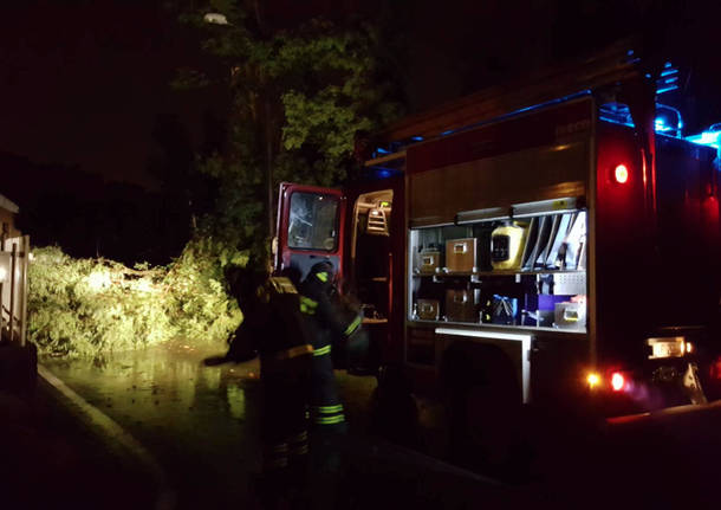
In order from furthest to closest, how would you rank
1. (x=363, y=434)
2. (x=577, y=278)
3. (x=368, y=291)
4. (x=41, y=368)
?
(x=41, y=368), (x=368, y=291), (x=363, y=434), (x=577, y=278)

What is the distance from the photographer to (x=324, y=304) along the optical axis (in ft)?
17.8

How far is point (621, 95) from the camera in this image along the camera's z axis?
15.6ft

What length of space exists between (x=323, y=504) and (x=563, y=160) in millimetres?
3032

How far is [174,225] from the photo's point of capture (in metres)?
29.4

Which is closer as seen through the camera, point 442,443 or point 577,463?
point 577,463

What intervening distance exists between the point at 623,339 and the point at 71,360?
10.5 meters

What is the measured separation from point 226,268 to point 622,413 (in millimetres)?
12286

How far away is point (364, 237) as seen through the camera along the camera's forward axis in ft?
26.1

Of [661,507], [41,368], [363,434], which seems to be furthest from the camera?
[41,368]

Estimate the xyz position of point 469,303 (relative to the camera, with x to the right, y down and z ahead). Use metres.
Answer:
(0.98, 0.44, 6.03)

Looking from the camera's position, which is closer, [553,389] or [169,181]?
[553,389]

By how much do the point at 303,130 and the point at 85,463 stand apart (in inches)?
396

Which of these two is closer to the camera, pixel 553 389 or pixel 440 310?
pixel 553 389

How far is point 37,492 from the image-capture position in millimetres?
4695

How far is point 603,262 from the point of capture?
470 cm

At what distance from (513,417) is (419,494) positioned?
3.28ft

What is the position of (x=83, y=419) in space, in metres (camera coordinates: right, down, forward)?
(-3.06, 1.81, 7.40)

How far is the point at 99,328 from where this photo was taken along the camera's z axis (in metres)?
13.3

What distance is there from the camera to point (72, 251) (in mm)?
28938

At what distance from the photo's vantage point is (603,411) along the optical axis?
15.2ft

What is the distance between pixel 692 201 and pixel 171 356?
33.1 feet

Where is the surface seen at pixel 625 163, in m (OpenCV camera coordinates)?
(1.93, -0.66, 4.88)
